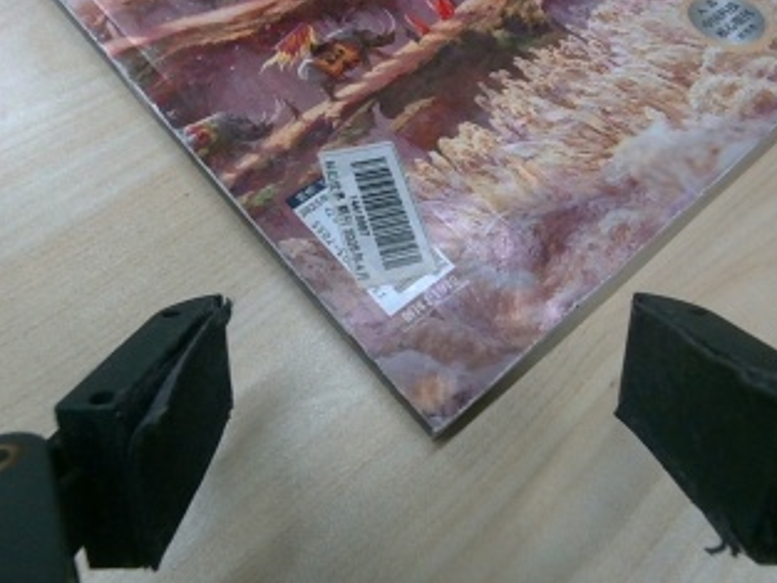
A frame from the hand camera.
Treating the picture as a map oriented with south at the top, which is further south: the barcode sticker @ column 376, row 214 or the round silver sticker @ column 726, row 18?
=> the round silver sticker
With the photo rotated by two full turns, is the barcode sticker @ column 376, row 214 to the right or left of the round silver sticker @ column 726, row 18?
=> left
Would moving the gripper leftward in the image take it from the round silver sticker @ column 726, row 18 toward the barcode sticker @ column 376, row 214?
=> yes
